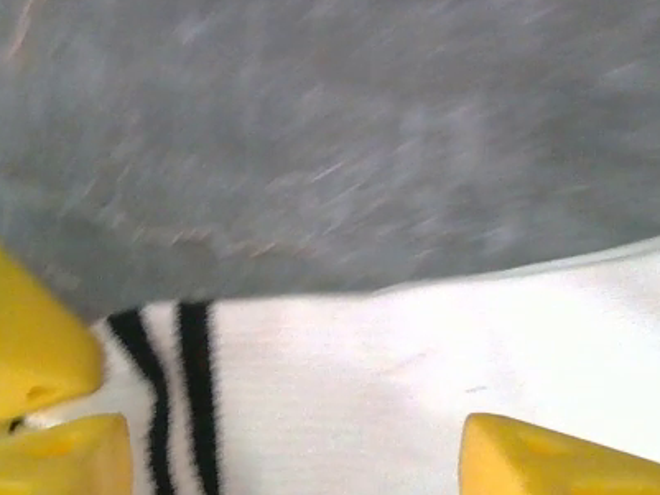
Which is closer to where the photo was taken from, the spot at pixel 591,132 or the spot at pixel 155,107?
spot at pixel 591,132
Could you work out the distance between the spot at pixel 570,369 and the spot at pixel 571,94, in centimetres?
6.5
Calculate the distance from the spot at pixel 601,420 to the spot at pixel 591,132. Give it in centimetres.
6.9
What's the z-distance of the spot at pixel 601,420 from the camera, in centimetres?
16.0
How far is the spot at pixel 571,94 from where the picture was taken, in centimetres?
14.8
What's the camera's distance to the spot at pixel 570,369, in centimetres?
16.0
